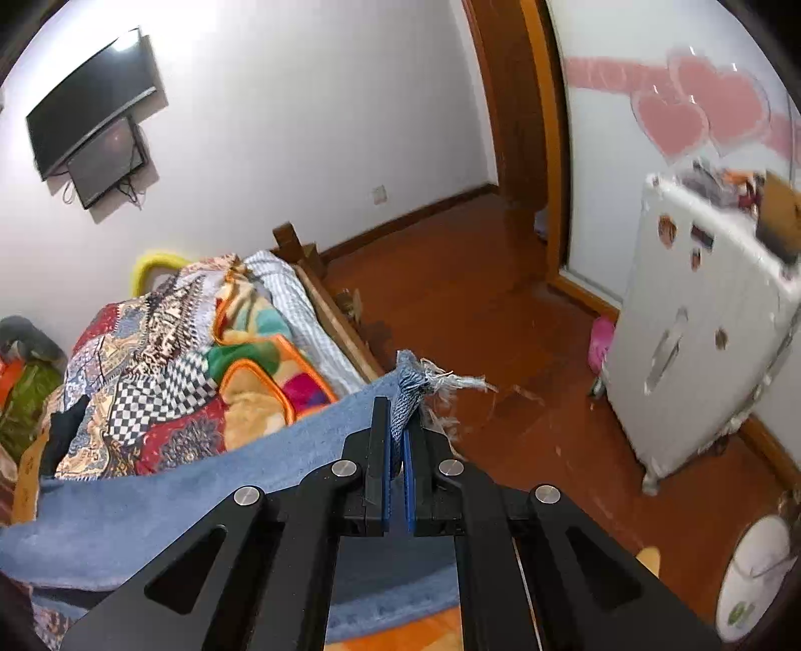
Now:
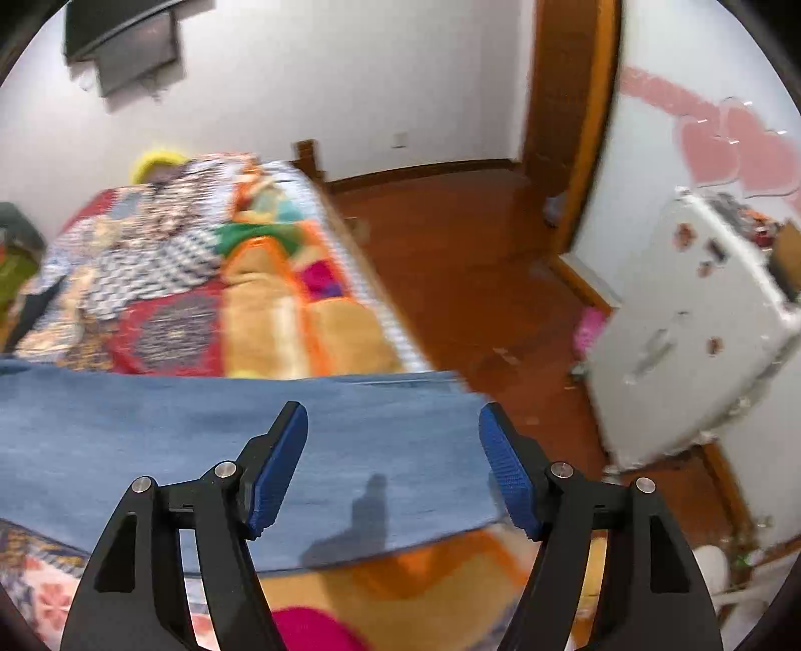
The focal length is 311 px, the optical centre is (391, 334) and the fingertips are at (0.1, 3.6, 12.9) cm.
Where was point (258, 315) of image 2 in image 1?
[252, 436]
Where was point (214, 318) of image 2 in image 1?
[217, 442]
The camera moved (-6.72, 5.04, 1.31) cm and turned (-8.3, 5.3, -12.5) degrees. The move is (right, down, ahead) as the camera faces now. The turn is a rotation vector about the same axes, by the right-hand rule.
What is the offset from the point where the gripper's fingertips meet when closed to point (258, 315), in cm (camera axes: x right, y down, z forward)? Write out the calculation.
In image 1: (252, 436)
Lens distortion: too large to triangulate
Depth ~ 29.1 cm
Right of the camera ~ -13.3 cm
Down from the camera ~ -1.9 cm
From the fingertips = (right, down, depth) - fingertips = (-13.3, -1.9, 29.1) - (0.1, 3.6, 12.9) = (-13.4, -5.5, 16.2) cm
Between the fingers? no
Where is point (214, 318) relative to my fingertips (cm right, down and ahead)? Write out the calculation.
In image 1: (217, 442)
Lens distortion: too large to triangulate
Depth ~ 29.7 cm
Right of the camera ~ -19.2 cm
Down from the camera ~ -1.7 cm
From the fingertips = (right, down, depth) - fingertips = (-19.2, -1.7, 29.7) - (0.1, 3.6, 12.9) = (-19.3, -5.3, 16.8) cm
Between the fingers? no
